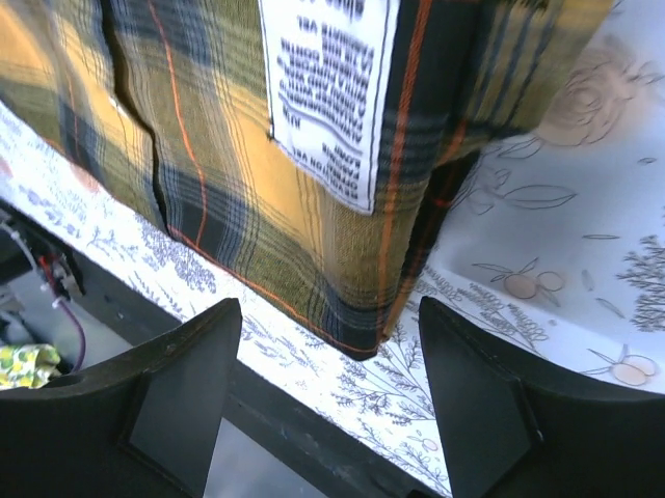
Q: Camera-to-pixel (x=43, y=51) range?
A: ~219 millimeters
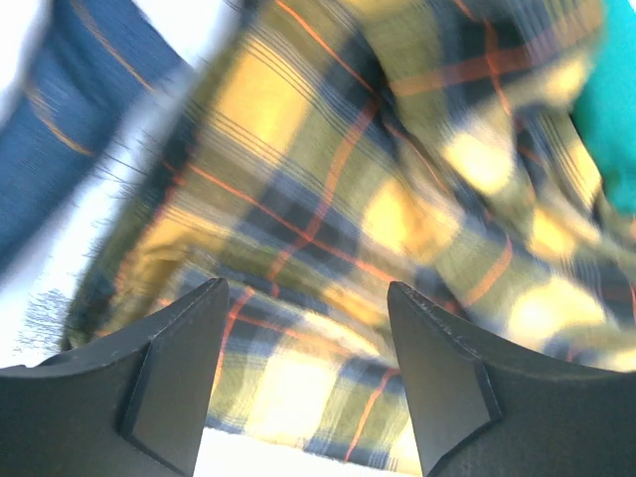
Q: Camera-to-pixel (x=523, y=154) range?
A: ~261 millimeters
